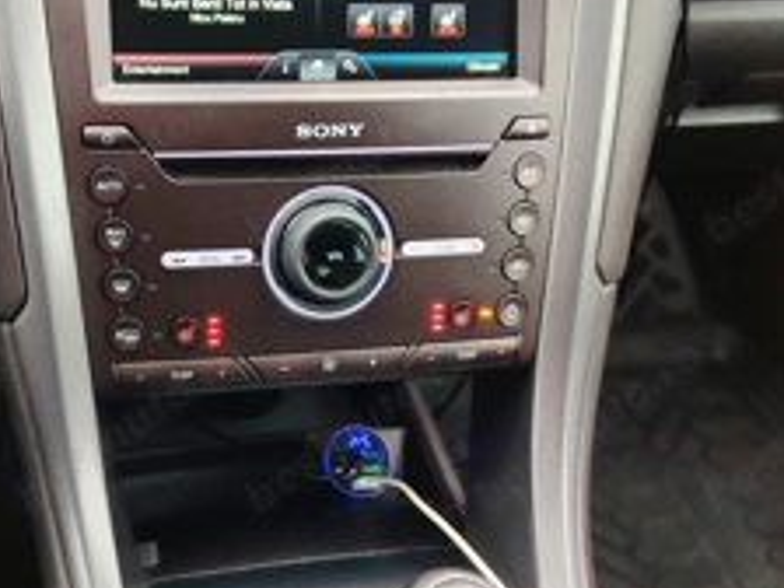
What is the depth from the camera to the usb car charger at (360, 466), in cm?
48.5
